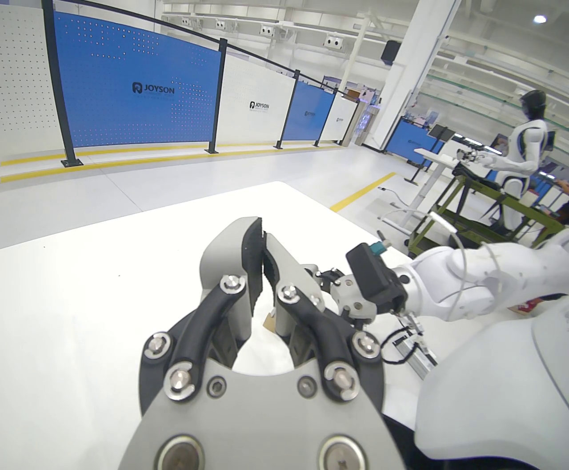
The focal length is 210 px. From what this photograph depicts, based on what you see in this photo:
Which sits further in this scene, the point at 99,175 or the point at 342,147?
the point at 342,147

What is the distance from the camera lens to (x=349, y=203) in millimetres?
2594

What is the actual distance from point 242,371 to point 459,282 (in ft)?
1.100

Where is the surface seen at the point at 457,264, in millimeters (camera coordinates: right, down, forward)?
(269, 39, 291)

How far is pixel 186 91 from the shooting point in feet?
6.765

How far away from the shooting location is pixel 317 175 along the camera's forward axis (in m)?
3.035

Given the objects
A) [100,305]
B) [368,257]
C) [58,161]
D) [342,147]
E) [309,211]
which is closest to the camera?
[368,257]

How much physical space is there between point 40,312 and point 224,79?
2742 millimetres

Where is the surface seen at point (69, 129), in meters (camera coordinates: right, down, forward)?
(-1.555, -0.842, 1.536)

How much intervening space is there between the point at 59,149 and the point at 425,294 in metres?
2.397

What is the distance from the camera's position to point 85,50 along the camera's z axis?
1.336 metres

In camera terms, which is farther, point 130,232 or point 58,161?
point 58,161

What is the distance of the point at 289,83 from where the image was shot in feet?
10.080

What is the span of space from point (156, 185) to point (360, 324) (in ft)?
6.064

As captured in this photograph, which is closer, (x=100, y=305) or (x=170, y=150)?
(x=100, y=305)

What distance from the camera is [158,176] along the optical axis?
5.997ft

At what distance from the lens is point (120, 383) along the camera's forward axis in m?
0.250

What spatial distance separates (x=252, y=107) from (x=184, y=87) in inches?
41.06

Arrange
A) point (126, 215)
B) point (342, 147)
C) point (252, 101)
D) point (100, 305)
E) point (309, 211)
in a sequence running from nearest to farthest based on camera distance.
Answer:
point (100, 305) → point (309, 211) → point (126, 215) → point (252, 101) → point (342, 147)

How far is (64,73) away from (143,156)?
80.5cm

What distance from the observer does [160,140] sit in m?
2.137

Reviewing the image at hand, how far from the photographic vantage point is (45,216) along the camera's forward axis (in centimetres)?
117.2

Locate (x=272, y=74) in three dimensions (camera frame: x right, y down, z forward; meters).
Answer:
(0.045, -2.163, 2.747)
